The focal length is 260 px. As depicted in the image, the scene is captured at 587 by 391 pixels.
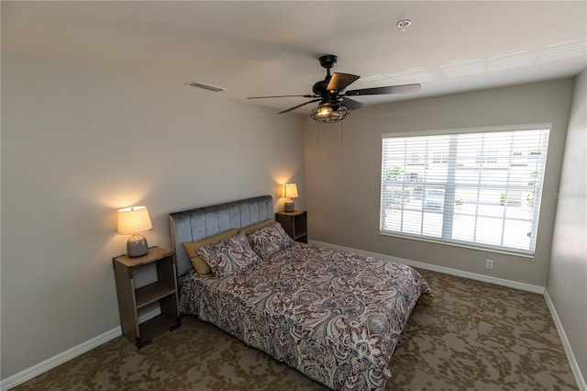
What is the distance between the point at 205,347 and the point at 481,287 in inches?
139

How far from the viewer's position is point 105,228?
2.54 meters

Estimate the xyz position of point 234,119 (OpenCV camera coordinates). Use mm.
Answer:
(-833, -1066, 3674)

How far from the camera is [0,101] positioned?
1.95 meters

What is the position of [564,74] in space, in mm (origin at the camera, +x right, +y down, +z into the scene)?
(2895, -1288, 2785)

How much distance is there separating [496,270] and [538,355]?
1436mm

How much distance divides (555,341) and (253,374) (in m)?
2.85

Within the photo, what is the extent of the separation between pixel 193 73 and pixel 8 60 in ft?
4.33

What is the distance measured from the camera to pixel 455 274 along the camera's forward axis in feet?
12.7

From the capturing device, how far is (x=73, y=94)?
2.29 meters

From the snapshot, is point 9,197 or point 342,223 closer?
point 9,197

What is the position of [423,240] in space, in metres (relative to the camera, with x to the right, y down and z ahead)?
(2.04, 0.70, 4.09)

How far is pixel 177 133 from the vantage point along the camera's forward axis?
304 cm

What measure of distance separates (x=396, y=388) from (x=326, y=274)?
1115 mm

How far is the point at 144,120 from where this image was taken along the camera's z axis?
275 cm

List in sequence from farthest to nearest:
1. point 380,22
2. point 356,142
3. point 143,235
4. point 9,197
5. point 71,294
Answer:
point 356,142 > point 143,235 > point 71,294 > point 9,197 > point 380,22

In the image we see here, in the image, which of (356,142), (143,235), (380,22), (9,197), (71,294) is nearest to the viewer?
(380,22)

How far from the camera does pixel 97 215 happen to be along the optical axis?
97.6 inches

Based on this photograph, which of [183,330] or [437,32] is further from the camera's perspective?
[183,330]

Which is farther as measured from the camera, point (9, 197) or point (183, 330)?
point (183, 330)

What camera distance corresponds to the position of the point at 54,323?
2.29 metres

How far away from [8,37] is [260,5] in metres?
1.75

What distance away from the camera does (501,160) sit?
3416mm
